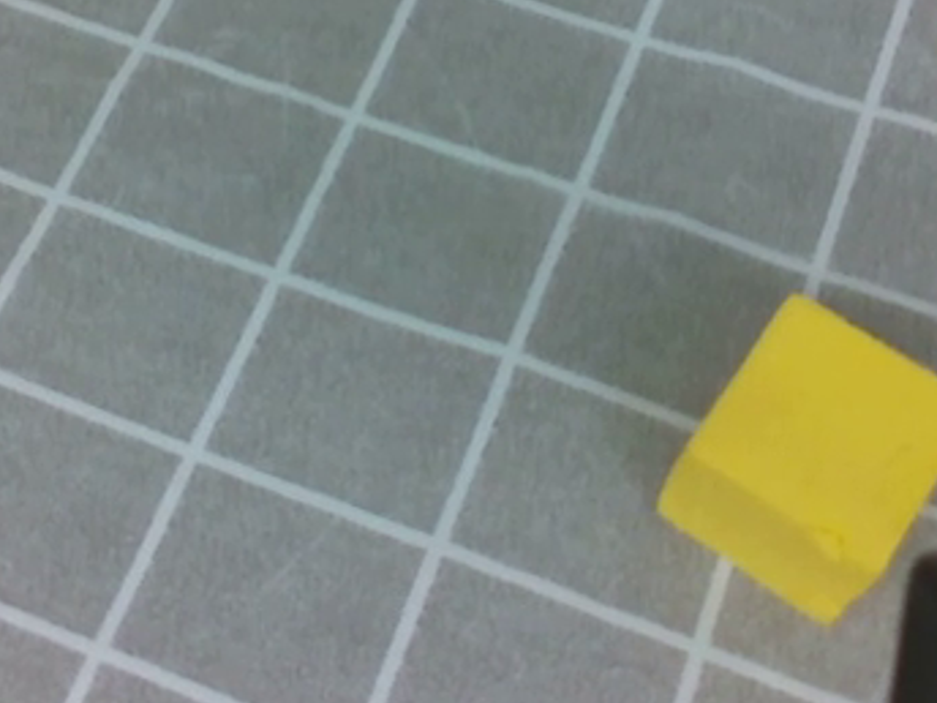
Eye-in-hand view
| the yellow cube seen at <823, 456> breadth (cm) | 3.4 |
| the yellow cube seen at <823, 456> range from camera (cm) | 26.3 |
